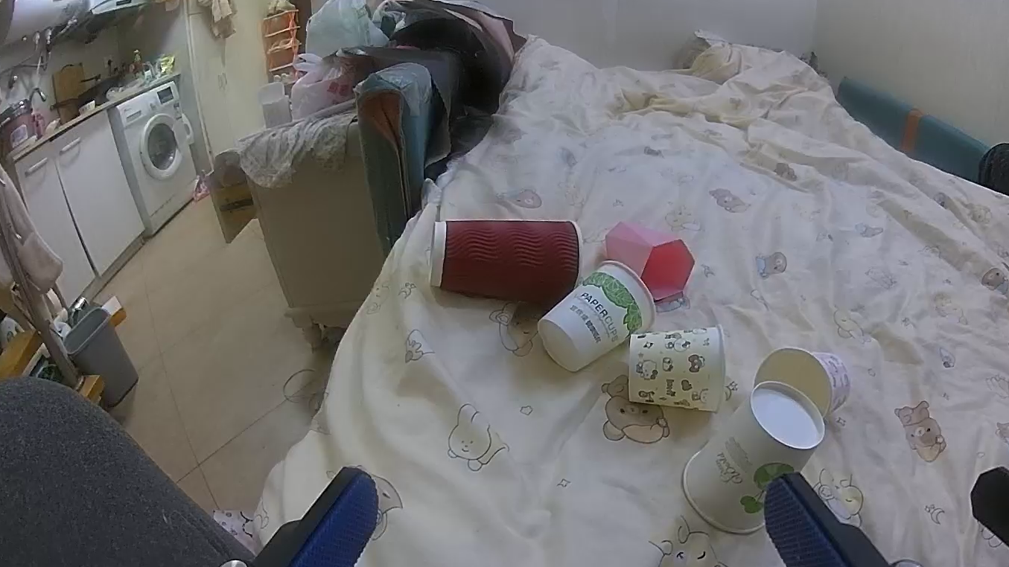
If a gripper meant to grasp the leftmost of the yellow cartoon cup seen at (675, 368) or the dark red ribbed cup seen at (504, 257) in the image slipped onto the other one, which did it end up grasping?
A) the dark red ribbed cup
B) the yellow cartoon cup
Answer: B
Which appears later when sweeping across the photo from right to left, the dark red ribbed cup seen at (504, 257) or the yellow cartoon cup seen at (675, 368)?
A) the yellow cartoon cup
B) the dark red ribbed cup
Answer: B
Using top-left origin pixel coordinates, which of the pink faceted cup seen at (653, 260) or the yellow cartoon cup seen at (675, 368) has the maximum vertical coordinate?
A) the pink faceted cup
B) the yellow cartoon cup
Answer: B
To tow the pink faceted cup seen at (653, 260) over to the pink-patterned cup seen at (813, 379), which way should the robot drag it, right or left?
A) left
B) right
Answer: B
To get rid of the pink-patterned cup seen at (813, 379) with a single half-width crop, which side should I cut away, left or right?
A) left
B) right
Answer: B
